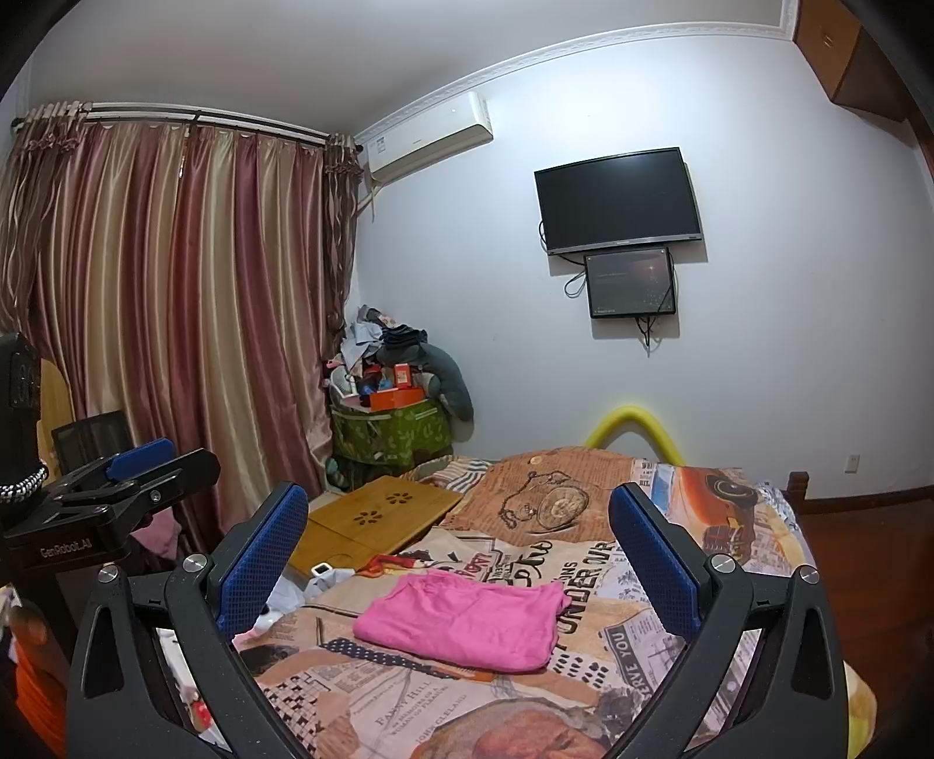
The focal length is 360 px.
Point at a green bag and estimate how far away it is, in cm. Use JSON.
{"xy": [400, 436], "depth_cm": 172.6}
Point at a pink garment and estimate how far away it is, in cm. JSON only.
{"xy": [439, 615], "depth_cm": 42.0}
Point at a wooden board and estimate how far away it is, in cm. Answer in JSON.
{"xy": [377, 517], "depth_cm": 92.8}
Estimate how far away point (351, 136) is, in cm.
202.3
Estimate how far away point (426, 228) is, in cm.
197.2
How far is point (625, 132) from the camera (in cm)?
124.3
